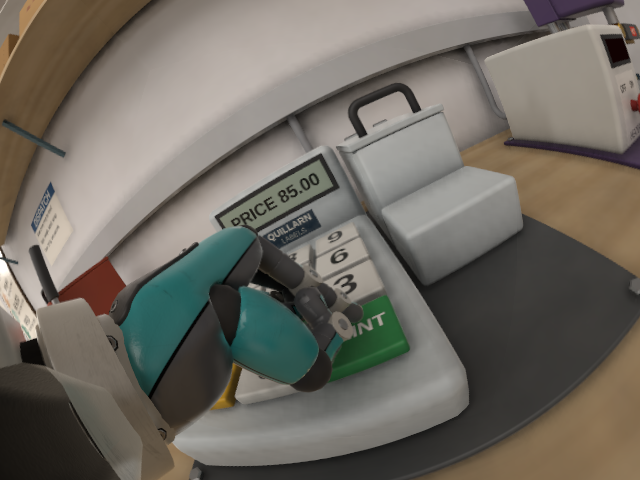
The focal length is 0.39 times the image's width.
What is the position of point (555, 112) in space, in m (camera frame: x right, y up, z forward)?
(0.339, 0.183, 0.213)

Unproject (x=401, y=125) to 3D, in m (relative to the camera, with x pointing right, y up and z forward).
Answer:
(0.078, 0.109, 0.214)

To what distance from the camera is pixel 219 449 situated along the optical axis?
9.6 centimetres

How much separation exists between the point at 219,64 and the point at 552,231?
60.3 cm

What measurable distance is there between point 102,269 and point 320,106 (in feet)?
2.021

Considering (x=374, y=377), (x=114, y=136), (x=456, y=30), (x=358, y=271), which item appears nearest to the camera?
(x=374, y=377)

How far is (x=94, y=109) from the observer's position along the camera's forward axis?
411 millimetres

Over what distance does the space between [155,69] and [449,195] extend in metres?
0.639

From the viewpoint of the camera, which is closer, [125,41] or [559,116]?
[559,116]

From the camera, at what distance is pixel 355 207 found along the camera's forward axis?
0.295 metres

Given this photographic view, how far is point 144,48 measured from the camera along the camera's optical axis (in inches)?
14.60

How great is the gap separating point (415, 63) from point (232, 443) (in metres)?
0.626

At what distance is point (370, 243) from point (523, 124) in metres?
0.374

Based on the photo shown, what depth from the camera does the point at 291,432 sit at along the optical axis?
89 mm

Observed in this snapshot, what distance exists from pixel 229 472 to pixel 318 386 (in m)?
0.137

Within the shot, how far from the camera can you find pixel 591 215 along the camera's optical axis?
0.130 m

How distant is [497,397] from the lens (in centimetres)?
8.5

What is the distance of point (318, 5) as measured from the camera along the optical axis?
1.197 feet

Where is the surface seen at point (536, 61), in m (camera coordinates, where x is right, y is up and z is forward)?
(0.301, 0.248, 0.191)

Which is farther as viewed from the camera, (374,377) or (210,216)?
(210,216)

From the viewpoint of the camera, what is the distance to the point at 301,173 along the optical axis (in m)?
0.276

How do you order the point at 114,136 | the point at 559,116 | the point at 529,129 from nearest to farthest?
1. the point at 559,116
2. the point at 529,129
3. the point at 114,136

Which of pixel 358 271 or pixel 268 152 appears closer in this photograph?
pixel 358 271
